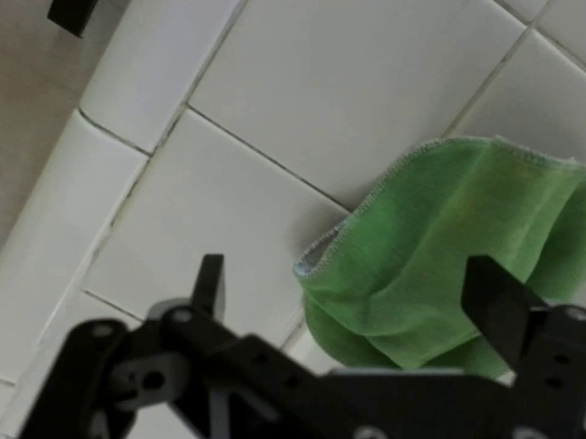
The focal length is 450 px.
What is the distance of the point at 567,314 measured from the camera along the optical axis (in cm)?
12.0

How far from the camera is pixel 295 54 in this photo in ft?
0.658

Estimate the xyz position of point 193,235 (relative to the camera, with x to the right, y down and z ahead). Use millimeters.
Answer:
(-51, 8, 224)

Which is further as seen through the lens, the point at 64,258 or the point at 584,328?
the point at 64,258

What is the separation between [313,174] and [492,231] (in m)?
0.082

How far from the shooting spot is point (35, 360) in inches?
9.45

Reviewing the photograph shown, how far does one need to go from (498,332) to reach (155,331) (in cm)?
10.3

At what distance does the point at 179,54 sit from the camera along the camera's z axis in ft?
0.642

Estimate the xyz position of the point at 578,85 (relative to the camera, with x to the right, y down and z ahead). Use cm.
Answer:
(13.0, -6.1, 21.4)

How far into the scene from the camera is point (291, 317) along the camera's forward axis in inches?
9.61

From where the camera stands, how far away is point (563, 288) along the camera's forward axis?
219 millimetres

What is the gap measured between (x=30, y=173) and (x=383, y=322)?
1232 millimetres

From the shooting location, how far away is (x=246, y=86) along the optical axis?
0.203m

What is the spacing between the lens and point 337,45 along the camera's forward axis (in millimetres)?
201

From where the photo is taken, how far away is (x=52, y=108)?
1120 mm

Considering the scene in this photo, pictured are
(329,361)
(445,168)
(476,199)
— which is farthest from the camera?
(329,361)

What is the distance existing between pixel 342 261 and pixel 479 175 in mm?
69

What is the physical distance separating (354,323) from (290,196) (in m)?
0.069

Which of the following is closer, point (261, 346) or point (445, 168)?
point (261, 346)

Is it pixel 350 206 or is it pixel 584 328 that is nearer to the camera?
pixel 584 328

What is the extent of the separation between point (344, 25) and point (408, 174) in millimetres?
73

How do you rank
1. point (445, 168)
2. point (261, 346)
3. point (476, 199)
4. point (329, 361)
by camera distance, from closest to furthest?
1. point (261, 346)
2. point (476, 199)
3. point (445, 168)
4. point (329, 361)

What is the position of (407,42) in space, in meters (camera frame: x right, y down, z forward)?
(0.050, -0.079, 0.203)
